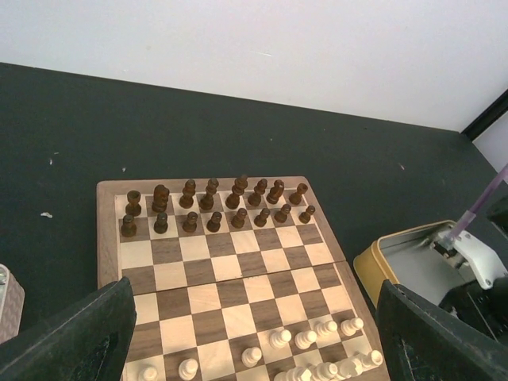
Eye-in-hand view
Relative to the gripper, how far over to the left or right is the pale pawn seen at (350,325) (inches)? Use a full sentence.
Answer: Taken left-right from the claw, the pale pawn seen at (350,325) is located 3.9 in right.
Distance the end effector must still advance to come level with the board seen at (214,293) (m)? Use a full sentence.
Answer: The fingertips would come level with the board seen at (214,293) after a forward move of 0.173 m.
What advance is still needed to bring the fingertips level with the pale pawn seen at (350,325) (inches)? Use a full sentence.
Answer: Ignoring sideways offset, the pale pawn seen at (350,325) is ahead of the fingertips along the gripper's pointing direction by 6.5 in.
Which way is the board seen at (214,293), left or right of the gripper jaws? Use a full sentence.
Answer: The board seen at (214,293) is positioned to the gripper's left.
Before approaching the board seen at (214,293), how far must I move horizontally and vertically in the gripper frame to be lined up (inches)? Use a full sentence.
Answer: To line the gripper up with the board seen at (214,293) in its own frame, it should move 1.8 in left and 6.4 in down.
